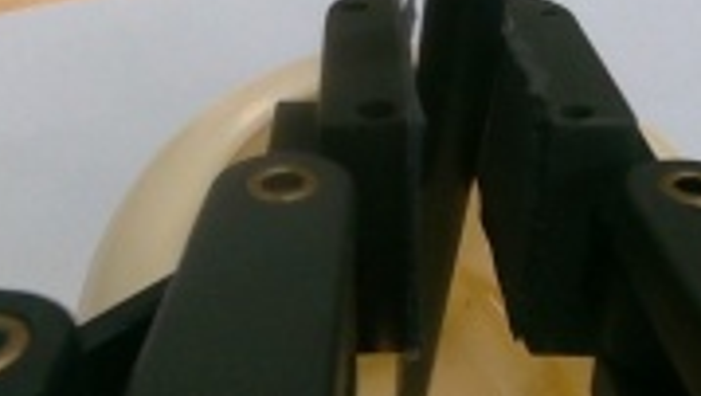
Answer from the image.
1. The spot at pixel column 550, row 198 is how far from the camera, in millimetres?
Around 87 millimetres.
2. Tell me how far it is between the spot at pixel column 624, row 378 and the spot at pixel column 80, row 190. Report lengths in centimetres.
Around 16.6 centimetres.
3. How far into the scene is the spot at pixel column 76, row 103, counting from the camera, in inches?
Around 9.1 inches.
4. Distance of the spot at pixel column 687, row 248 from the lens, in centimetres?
Around 7.0 centimetres.
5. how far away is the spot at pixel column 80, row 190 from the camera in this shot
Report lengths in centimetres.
Around 21.9 centimetres.
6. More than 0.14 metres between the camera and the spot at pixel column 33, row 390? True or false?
False.
